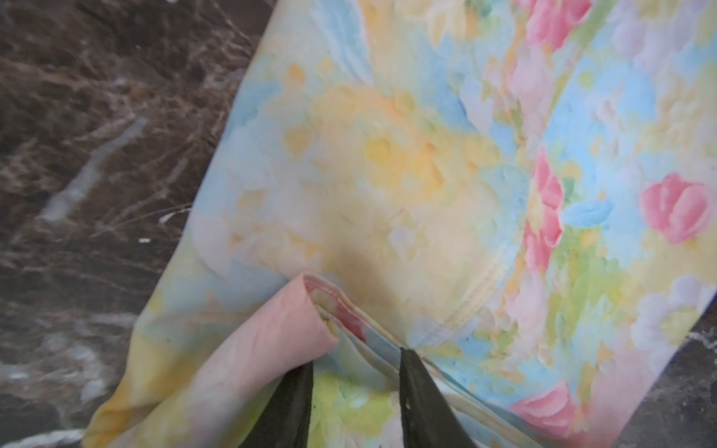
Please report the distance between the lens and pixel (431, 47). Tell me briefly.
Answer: In camera coordinates, pixel (431, 47) has a depth of 84 millimeters.
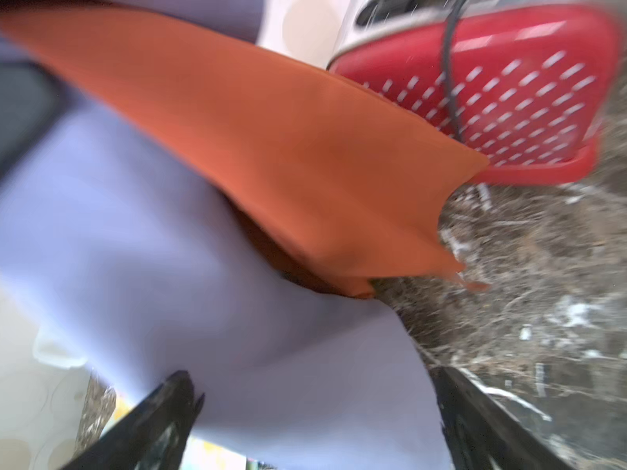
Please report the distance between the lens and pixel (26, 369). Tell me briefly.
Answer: In camera coordinates, pixel (26, 369) has a depth of 586 millimeters.
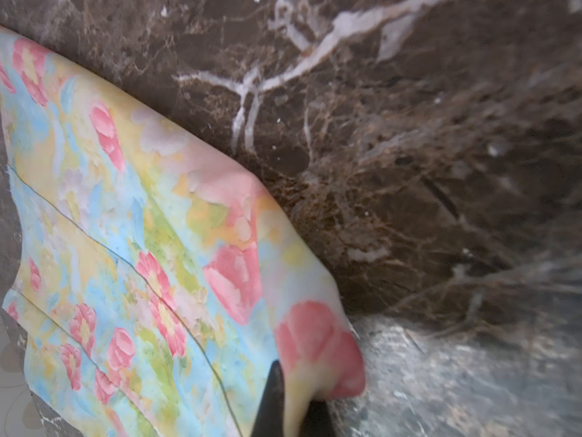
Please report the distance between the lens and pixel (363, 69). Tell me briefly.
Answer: In camera coordinates, pixel (363, 69) has a depth of 91 millimeters.
